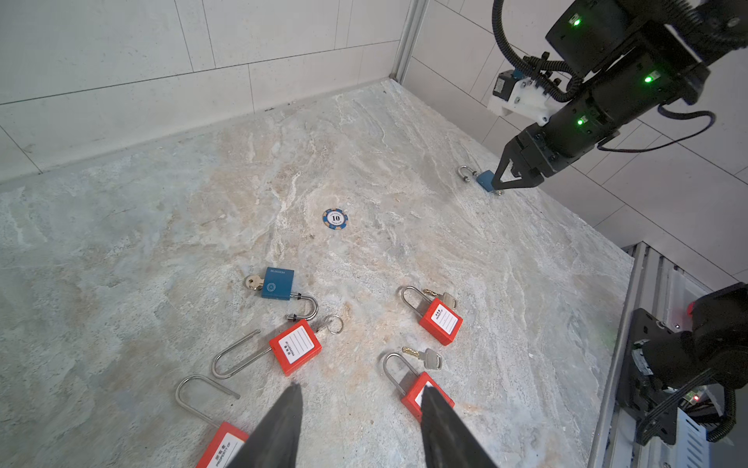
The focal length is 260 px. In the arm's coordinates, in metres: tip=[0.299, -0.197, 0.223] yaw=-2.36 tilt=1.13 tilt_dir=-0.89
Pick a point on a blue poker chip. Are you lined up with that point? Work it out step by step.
Blue poker chip: at (336, 218)
Spot straight below the gripper: (313, 441)
Gap right in the picture ≈ 0.008 m
Gap up in the picture ≈ 0.274 m
Picture right, in the arm's axes = (cos(yaw), sin(yaw)) = (cos(-2.36), sin(-2.36)) = (-0.710, -0.704)
Picture up, in the arm's axes = (-sin(yaw), cos(yaw)) = (0.704, -0.710)
Move = gap right × picture right + gap up × picture up = 0.008 × (-0.710, -0.704) + 0.274 × (0.704, -0.710) = (0.187, -0.200) m
Goal = tip + move = (0.299, -0.197) + (0.187, -0.200) = (0.486, -0.397) m
Distance to move = √(0.187² + (-0.200)²) = 0.274 m
Lined up (within 0.02 m)? 0.274 ≥ 0.02, so no
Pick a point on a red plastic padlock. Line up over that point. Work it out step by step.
Red plastic padlock: at (230, 437)
Spot straight below the gripper: (313, 441)
Gap right in the picture ≈ -0.076 m
Gap up in the picture ≈ 0.002 m
Picture right, in the arm's axes = (cos(yaw), sin(yaw)) = (cos(-2.36), sin(-2.36)) = (-0.710, -0.704)
Picture up, in the arm's axes = (-sin(yaw), cos(yaw)) = (0.704, -0.710)
Move = gap right × picture right + gap up × picture up = -0.076 × (-0.710, -0.704) + 0.002 × (0.704, -0.710) = (0.055, 0.052) m
Goal = tip + move = (0.299, -0.197) + (0.055, 0.052) = (0.354, -0.145) m
Distance to move = √(0.055² + 0.052²) = 0.076 m
Lined up already (within 0.02 m)? 0.076 ≥ 0.02, so no
